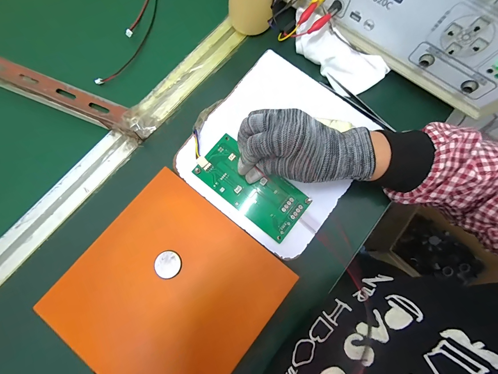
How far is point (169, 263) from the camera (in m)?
0.256
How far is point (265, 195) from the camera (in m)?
0.279
